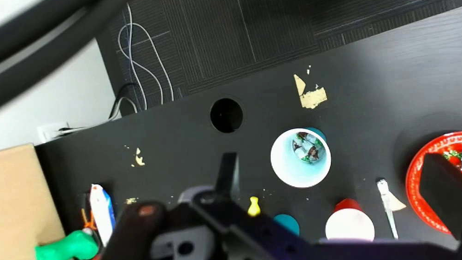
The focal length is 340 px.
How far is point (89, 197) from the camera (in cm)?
81.9
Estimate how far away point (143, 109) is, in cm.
159.9
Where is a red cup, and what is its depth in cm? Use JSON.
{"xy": [347, 205], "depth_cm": 59.8}
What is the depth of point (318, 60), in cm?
62.9
